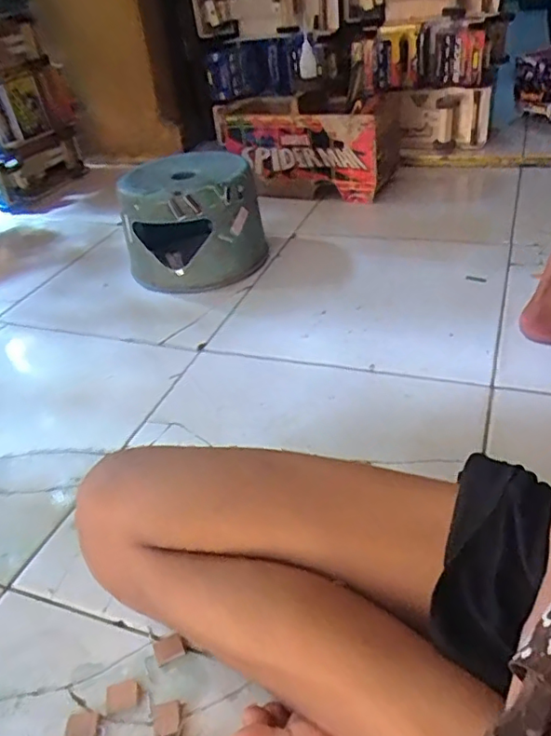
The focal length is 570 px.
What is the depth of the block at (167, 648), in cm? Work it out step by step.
Edges: (154, 656), (183, 641)
True span: about 2.7 cm
Span in pixels = sqrt((183 - 154)^2 + (656 - 641)^2) = 33 px
Depth = focal length * true span / span in pixels = 570 * 2.7 / 33 = 46.6 cm
